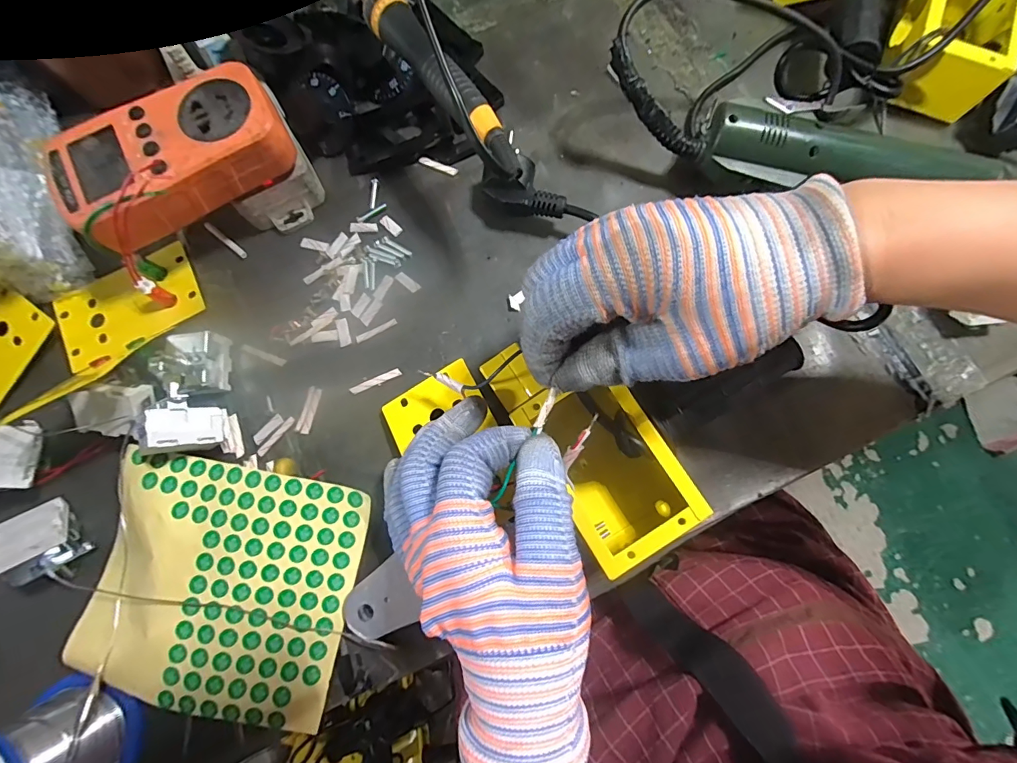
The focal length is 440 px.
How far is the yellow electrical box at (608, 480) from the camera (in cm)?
25.1
